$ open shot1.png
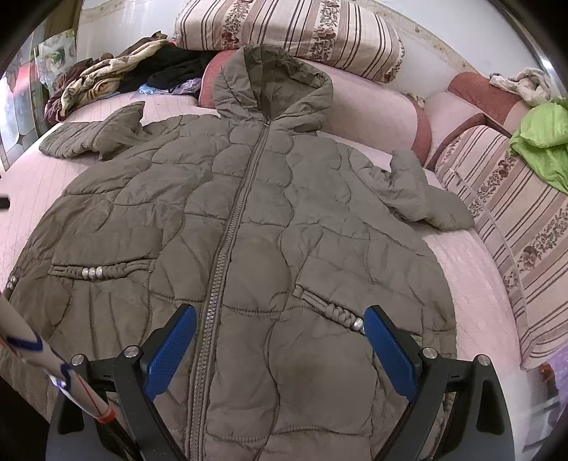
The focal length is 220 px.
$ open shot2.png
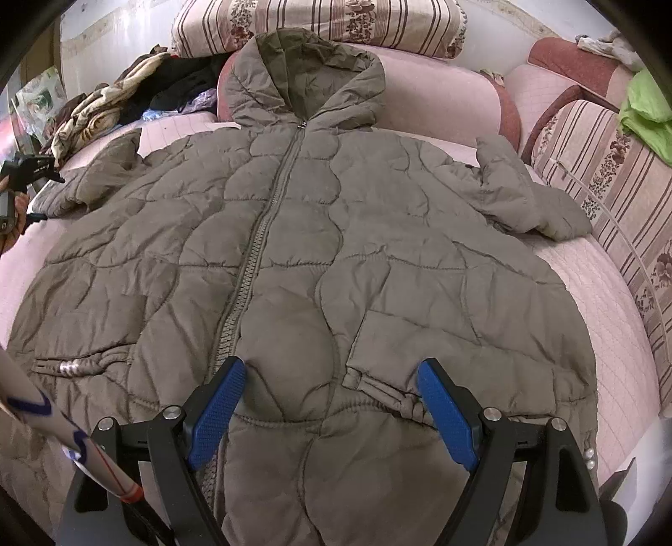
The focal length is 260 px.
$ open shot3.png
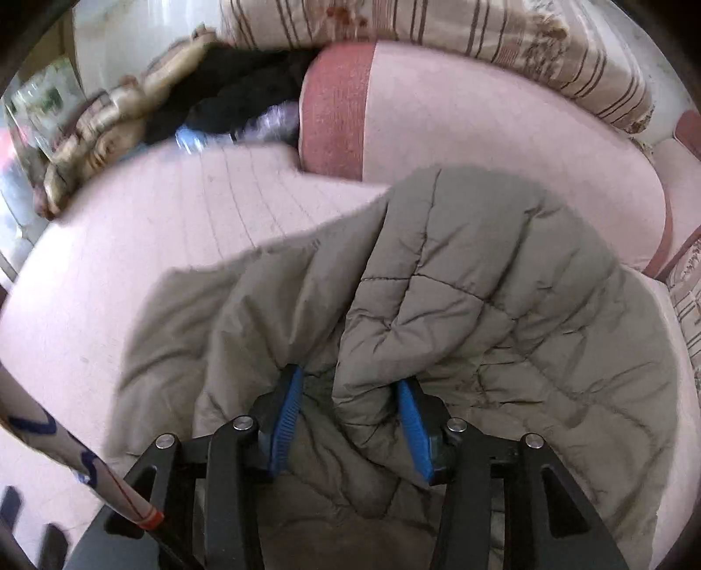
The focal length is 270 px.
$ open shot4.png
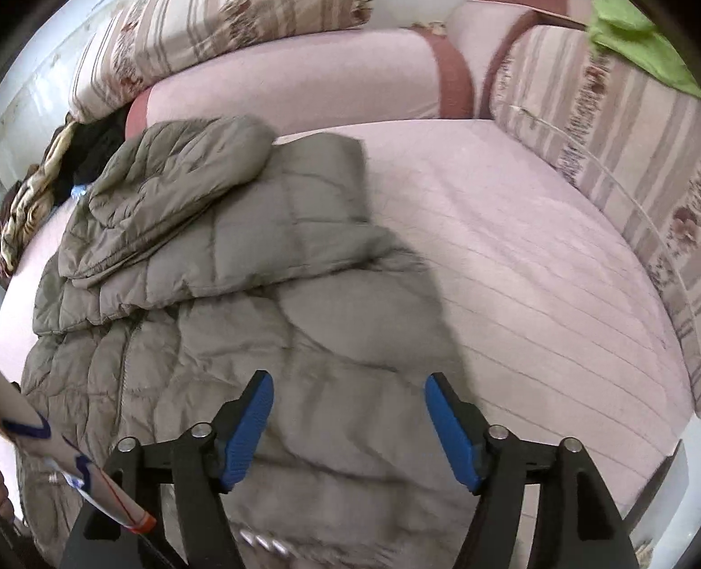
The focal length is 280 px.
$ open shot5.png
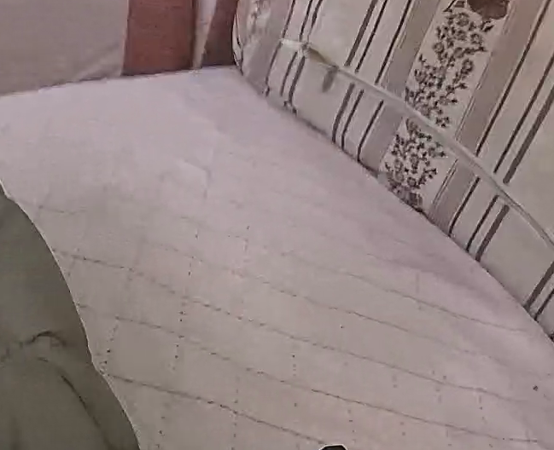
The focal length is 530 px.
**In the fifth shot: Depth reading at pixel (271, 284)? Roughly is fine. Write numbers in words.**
three hundred nine millimetres

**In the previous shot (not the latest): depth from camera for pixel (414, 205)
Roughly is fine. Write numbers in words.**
three hundred ten millimetres

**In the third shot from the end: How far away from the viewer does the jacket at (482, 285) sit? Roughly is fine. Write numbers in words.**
ninety-seven millimetres

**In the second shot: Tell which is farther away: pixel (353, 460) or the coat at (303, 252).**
the coat at (303, 252)

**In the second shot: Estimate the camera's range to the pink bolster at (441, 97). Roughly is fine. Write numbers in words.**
four hundred forty-four millimetres

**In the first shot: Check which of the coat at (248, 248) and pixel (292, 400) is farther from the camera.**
the coat at (248, 248)

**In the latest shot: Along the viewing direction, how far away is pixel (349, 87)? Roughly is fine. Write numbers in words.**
four hundred eighty-nine millimetres

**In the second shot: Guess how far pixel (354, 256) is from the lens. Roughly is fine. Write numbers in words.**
one hundred seventy-three millimetres

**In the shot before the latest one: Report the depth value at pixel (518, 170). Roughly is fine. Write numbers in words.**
three hundred seventy-five millimetres

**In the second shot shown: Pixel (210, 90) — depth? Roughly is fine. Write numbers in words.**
four hundred seventy-three millimetres

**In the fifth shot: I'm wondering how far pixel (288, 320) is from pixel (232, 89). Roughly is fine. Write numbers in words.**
three hundred twenty-six millimetres

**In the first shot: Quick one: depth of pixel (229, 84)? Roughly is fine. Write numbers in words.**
three hundred seventy-two millimetres

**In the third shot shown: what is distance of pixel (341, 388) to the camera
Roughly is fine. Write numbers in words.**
one hundred five millimetres

